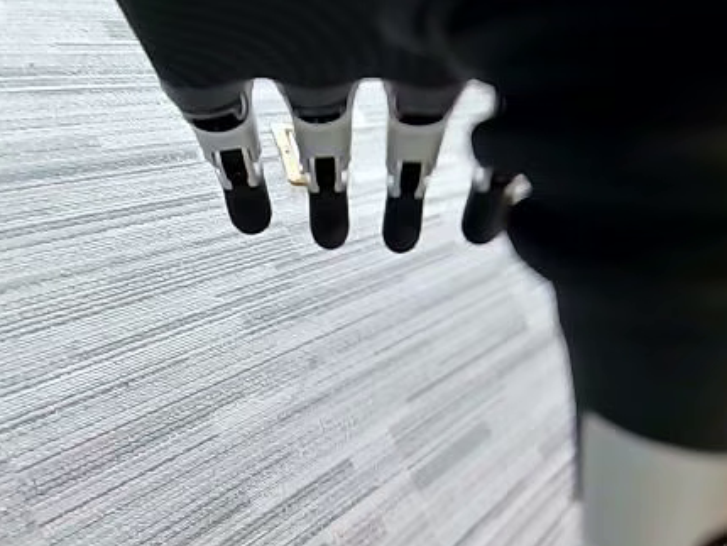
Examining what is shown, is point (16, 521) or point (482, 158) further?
point (16, 521)

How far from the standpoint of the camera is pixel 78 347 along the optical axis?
0.622 metres

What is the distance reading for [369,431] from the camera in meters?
0.784

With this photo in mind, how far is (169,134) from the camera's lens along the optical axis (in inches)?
30.91

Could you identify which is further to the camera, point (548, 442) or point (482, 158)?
point (548, 442)

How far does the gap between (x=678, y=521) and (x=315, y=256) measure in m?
0.788

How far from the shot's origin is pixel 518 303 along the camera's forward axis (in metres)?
1.100

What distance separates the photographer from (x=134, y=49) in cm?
80.4

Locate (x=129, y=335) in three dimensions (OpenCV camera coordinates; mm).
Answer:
(-277, 77, 654)

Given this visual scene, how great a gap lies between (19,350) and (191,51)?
0.619m

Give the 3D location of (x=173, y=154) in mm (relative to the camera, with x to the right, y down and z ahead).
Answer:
(-259, -160, 777)

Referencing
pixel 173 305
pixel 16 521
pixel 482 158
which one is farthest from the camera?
pixel 173 305

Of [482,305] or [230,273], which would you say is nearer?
[230,273]

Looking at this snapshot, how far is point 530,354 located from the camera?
106.6 cm

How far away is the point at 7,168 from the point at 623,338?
751 mm

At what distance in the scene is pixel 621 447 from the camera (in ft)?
0.221

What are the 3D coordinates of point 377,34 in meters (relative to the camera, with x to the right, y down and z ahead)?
(0.002, -0.033, 0.078)

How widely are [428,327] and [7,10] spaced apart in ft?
2.361

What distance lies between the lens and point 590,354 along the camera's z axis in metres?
0.065

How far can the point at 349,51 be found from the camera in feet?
0.268

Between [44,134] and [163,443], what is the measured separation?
398mm

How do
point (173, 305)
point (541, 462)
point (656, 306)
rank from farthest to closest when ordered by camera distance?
point (541, 462) → point (173, 305) → point (656, 306)

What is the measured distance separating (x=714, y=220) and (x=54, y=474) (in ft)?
2.163
